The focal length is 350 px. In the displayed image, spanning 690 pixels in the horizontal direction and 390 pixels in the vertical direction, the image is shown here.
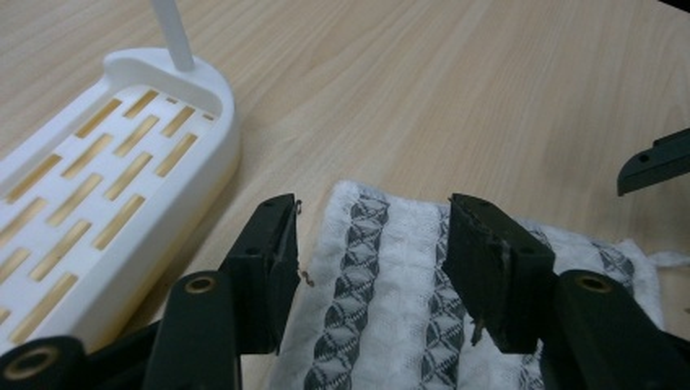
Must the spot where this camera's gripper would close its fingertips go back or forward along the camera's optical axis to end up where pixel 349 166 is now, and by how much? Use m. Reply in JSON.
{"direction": "forward", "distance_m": 0.043}

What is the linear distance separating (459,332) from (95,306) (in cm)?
11.5

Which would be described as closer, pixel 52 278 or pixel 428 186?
pixel 52 278

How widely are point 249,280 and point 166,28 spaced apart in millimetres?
100

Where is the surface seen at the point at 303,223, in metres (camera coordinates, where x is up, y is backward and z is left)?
(-0.011, -0.140, 0.017)

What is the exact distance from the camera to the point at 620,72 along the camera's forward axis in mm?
215

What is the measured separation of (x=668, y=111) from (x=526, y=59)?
0.086m

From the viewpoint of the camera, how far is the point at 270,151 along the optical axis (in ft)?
0.507

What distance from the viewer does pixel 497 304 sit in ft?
0.236

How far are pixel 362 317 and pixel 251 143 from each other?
0.087m

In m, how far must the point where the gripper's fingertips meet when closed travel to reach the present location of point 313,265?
0.034

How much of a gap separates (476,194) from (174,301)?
132mm

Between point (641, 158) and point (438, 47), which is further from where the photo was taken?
point (438, 47)

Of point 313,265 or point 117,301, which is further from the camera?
point 313,265

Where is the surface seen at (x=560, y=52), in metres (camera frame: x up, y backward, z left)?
(0.088, -0.217, -0.133)

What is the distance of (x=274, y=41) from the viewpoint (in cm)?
18.8

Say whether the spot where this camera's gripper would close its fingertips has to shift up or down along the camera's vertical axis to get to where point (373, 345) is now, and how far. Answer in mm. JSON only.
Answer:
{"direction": "down", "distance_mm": 44}

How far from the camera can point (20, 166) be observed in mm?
122

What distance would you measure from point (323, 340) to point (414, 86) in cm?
13.2

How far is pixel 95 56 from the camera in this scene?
0.549 ft

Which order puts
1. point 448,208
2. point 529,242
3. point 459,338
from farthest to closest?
point 448,208
point 459,338
point 529,242

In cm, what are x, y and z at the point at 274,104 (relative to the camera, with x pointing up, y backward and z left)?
(4.3, -16.7, 3.4)

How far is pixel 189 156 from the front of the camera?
121mm

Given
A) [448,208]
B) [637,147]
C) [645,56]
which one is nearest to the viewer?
[448,208]

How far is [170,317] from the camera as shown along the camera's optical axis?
58 millimetres

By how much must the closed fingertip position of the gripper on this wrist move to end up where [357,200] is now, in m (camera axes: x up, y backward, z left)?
(0.005, -0.033, 0.005)

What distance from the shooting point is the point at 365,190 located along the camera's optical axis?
0.149 meters
